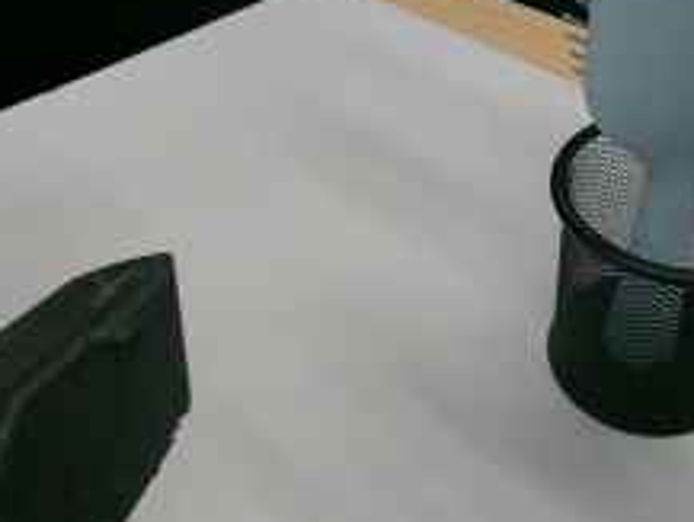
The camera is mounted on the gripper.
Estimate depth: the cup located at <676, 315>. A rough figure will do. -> 0.21m.
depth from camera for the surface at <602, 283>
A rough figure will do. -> 0.22m.
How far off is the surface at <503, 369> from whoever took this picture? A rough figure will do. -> 0.30m.
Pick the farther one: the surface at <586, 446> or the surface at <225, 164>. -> The surface at <225, 164>.
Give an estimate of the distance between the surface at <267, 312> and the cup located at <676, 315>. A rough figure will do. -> 0.20m.
